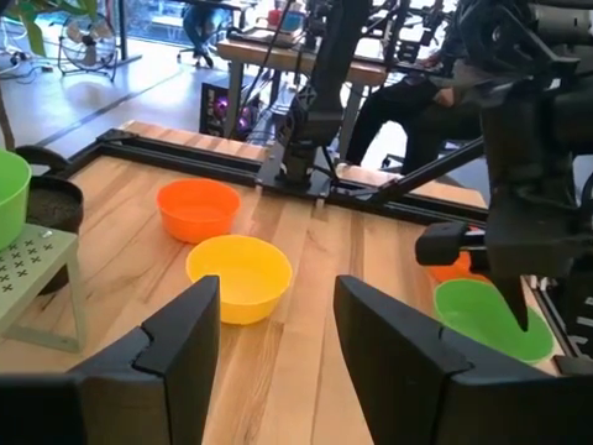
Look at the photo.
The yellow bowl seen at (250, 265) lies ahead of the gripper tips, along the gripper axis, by thirty-six centimetres.
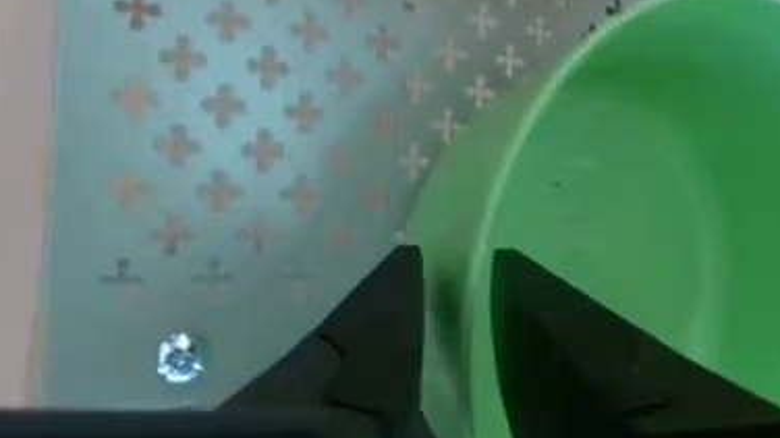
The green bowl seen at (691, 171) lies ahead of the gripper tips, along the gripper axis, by five centimetres.
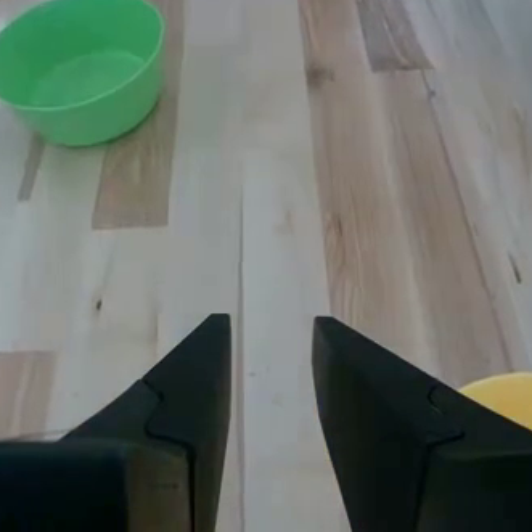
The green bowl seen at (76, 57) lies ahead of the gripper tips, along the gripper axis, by thirty-two centimetres.
